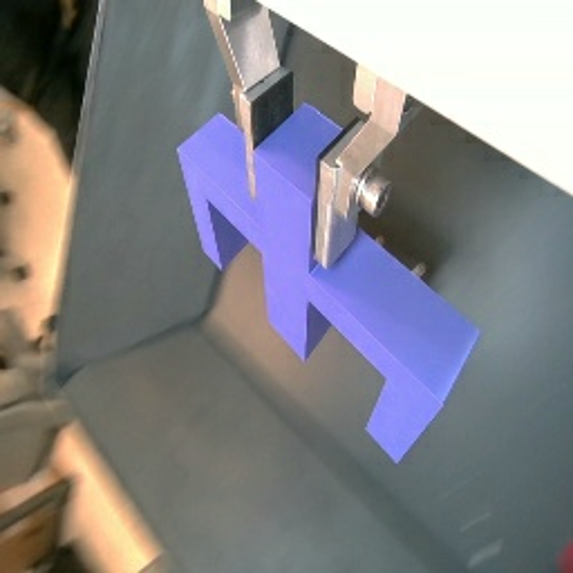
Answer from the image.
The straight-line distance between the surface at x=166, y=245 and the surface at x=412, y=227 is 32.9cm.
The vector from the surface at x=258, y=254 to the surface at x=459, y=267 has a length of 25.6cm.
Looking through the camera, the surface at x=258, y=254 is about 49.7cm away.
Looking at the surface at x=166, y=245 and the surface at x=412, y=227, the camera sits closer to the surface at x=412, y=227.
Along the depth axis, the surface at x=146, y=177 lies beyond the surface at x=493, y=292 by 9.3cm.
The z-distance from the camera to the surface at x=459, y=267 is 37.0cm.
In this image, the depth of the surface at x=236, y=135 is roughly 18.0cm.
